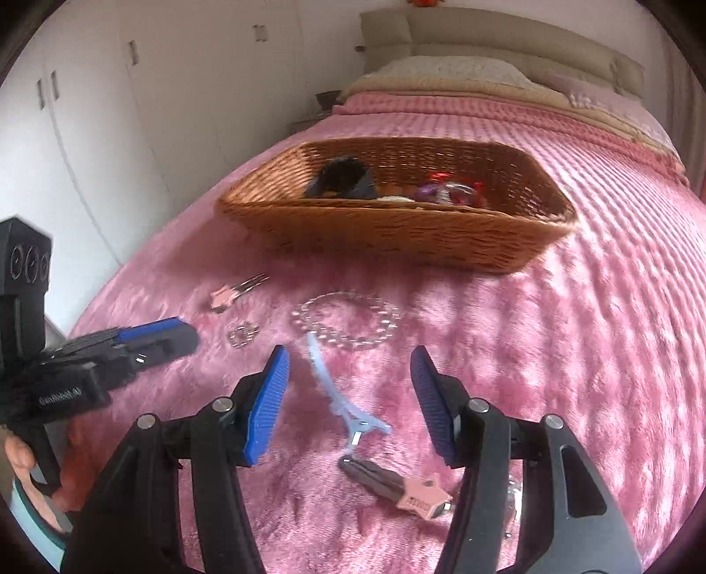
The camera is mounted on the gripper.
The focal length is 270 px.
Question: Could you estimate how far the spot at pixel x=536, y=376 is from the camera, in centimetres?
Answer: That's 13 cm.

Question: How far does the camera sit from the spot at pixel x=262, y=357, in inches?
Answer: About 6 in from the camera.

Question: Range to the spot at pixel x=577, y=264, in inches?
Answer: The camera is 7 in from the spot at pixel x=577, y=264.

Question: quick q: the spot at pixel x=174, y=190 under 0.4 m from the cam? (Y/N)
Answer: N

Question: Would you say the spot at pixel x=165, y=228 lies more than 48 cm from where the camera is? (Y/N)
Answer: N

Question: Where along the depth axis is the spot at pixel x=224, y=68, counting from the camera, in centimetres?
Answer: Looks like 91 cm.

